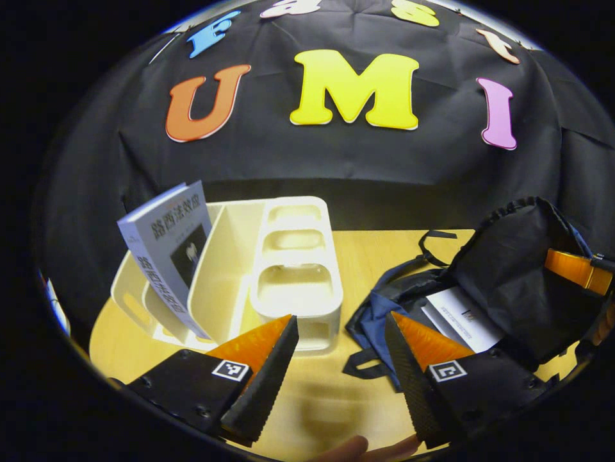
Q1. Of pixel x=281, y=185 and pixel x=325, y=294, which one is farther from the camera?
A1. pixel x=281, y=185

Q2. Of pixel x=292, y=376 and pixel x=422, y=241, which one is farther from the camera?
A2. pixel x=422, y=241

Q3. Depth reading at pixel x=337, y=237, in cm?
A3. ~55.0 cm

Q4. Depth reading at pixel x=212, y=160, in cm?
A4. ~51.5 cm

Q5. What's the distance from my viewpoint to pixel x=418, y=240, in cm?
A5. ~52.8 cm

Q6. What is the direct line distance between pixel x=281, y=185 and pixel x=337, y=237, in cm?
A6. ~22.2 cm

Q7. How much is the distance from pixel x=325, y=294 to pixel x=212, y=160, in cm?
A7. ~53.1 cm

